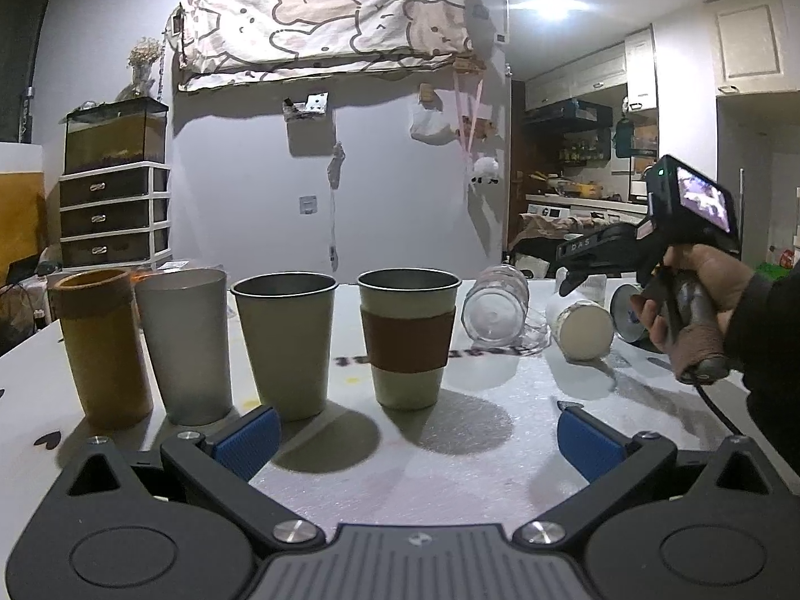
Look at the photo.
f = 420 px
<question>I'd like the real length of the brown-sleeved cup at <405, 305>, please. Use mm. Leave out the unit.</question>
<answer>121</answer>
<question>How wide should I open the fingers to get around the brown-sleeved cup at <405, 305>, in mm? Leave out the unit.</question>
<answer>67</answer>
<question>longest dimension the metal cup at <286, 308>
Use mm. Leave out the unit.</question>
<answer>120</answer>
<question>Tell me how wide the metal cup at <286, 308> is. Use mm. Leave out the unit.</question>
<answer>66</answer>
